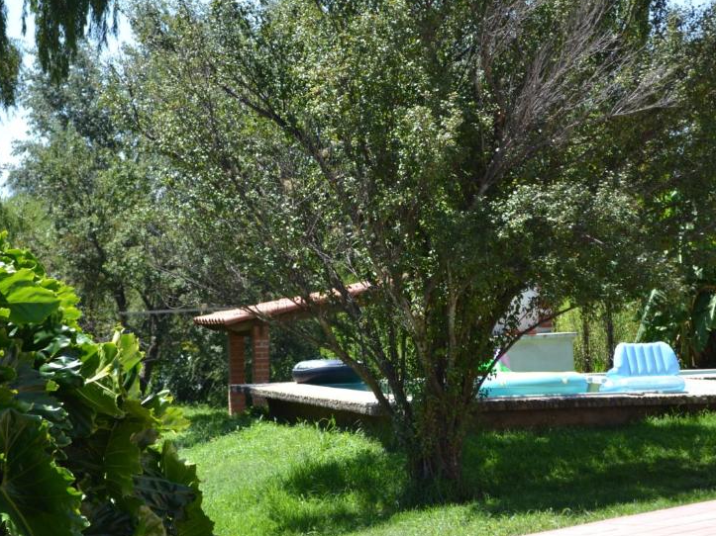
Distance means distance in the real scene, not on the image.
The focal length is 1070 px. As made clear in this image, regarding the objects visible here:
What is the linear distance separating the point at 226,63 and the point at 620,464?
6.56 m

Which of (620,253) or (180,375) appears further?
(180,375)

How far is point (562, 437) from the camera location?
13.8m

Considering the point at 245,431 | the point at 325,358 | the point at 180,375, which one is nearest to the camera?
the point at 245,431

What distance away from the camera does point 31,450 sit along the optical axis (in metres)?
3.87

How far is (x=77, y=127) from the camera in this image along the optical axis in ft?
98.9

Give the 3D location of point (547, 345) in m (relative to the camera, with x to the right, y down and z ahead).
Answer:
(4.15, 1.71, 23.62)

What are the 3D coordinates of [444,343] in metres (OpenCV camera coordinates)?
(0.95, 0.83, 11.78)

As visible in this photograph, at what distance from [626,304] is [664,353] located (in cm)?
964

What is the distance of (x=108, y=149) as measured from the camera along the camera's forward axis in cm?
2370

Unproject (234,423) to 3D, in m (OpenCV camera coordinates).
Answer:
(-2.18, 2.75, 18.83)

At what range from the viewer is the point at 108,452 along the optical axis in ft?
14.7

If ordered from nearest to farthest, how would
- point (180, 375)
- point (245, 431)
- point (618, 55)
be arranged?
point (618, 55), point (245, 431), point (180, 375)

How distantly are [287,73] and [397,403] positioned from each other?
3.90 meters

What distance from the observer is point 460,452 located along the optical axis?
468 inches

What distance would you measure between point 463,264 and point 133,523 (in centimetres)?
609

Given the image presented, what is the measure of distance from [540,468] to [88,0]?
931cm

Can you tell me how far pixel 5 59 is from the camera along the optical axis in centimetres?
1566

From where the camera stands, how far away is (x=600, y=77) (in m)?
11.4

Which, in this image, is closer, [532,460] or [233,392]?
[532,460]

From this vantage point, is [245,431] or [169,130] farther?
[245,431]

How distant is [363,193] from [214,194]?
5.87 ft

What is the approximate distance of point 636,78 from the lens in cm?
1164
